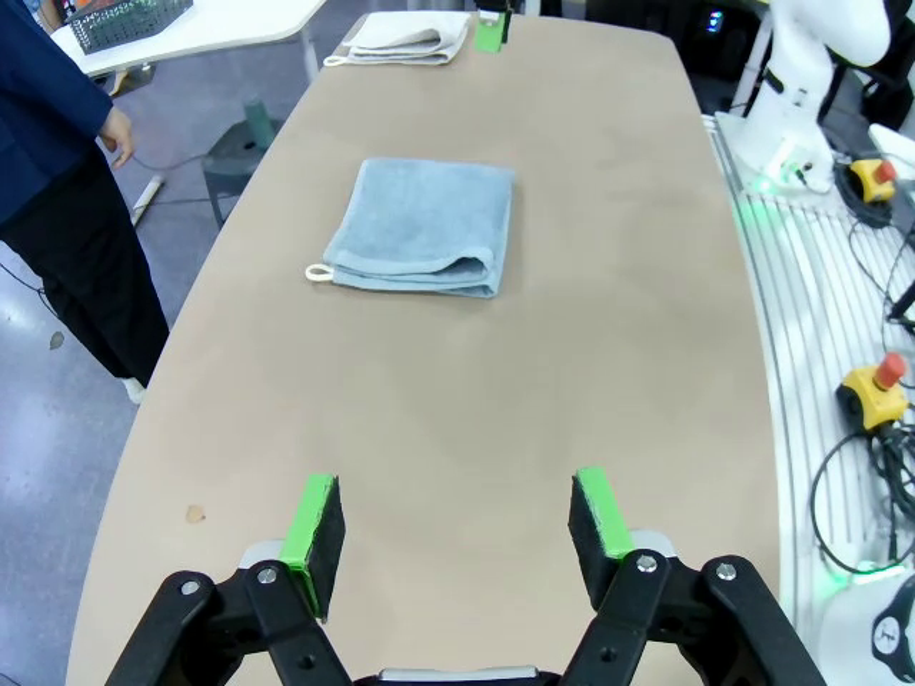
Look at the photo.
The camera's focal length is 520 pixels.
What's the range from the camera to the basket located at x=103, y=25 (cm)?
92cm
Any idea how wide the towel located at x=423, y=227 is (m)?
0.18m
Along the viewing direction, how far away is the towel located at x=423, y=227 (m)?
0.54m
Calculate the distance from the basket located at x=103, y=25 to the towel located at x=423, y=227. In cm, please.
120cm
